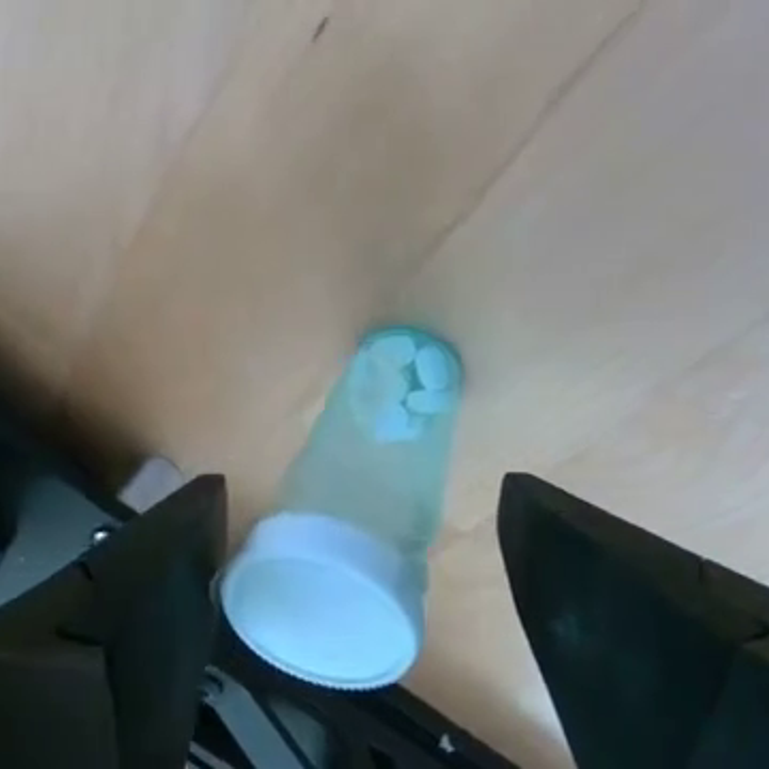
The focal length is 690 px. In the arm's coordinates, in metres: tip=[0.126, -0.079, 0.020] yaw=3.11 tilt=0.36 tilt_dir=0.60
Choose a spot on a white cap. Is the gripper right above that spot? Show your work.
White cap: at (321, 588)
Spot straight below the gripper: (360, 512)
Gap right in the image ~ 0.000 m
Gap up in the image ~ 0.007 m (measured in the arm's xy plane; from this camera angle, the point appears below the landing spot)
Image right, in the arm's axes = (cos(yaw), sin(yaw)) = (cos(3.11), sin(3.11)) = (-1.000, 0.032)
Image up, in the arm's axes = (-sin(yaw), cos(yaw)) = (-0.032, -1.000)
Move = gap right * image right + gap up * image up = 0.000 * (-1.000, 0.032) + 0.007 * (-0.032, -1.000) = (0.000, -0.007) m
Target = tip + move = (0.126, -0.079) + (0.000, -0.007) = (0.126, -0.086) m
Length of the move = sqrt(0.000**2 + (-0.007)**2) = 0.007 m
Lined up (within 0.02 m)? 0.007 < 0.02, so yes
